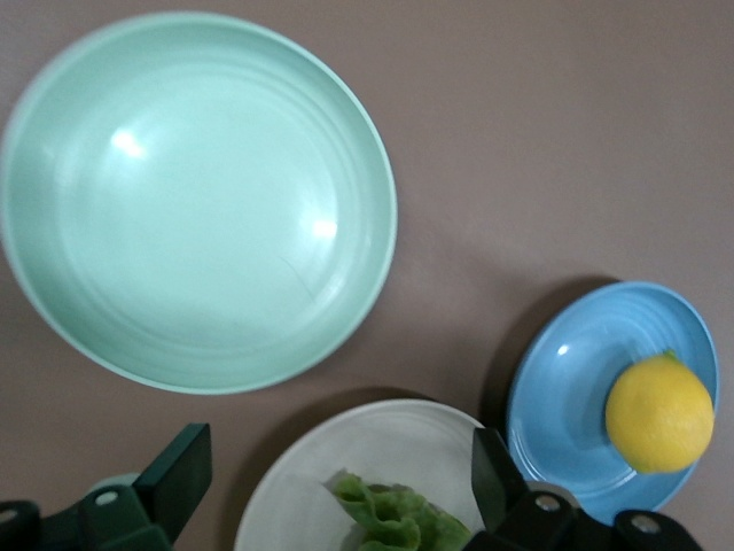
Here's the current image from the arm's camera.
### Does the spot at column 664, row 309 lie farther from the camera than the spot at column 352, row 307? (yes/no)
yes

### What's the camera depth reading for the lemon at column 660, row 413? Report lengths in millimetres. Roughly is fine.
roughly 308 millimeters

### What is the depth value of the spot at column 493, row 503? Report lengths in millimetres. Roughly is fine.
roughly 123 millimeters

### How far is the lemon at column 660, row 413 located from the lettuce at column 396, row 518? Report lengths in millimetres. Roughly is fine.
roughly 197 millimeters

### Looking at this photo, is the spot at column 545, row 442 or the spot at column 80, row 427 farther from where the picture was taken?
the spot at column 545, row 442

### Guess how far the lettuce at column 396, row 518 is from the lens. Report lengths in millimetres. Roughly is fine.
roughly 290 millimeters

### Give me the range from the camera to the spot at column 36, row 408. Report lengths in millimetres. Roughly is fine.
roughly 246 millimeters

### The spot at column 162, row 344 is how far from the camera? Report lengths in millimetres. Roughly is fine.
roughly 248 millimeters

